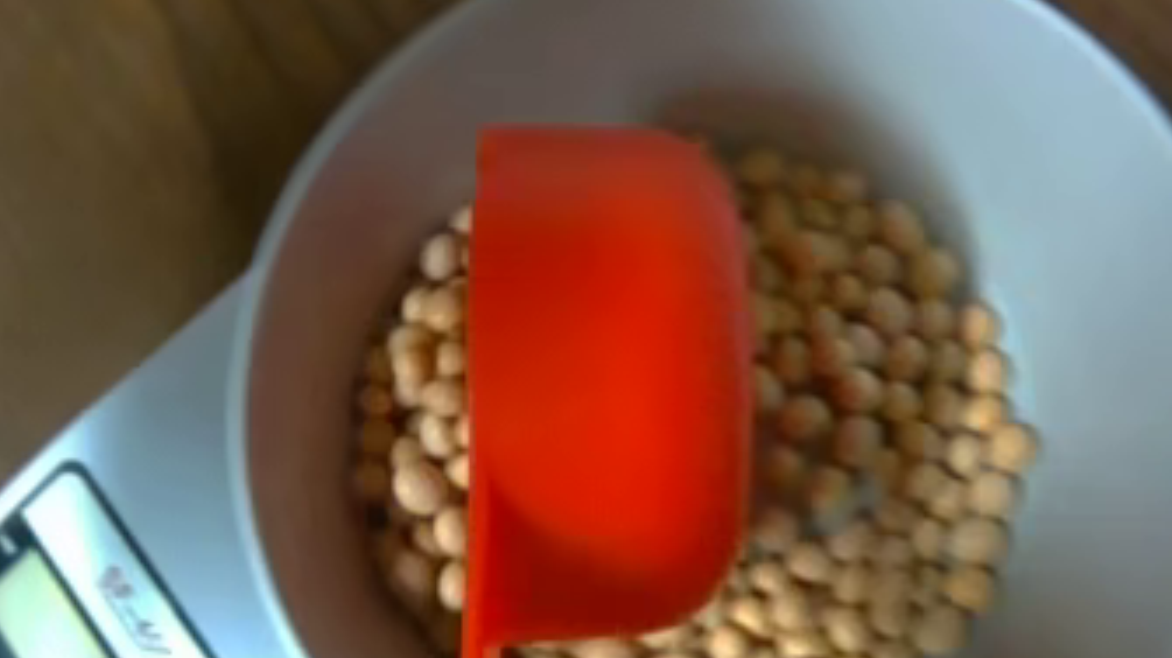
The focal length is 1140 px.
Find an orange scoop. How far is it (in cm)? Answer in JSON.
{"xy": [603, 236], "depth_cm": 12.1}
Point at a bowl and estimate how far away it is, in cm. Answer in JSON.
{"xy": [806, 36], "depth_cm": 14.9}
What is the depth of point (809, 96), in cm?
15.9
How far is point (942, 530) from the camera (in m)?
0.164
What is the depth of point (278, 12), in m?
0.246
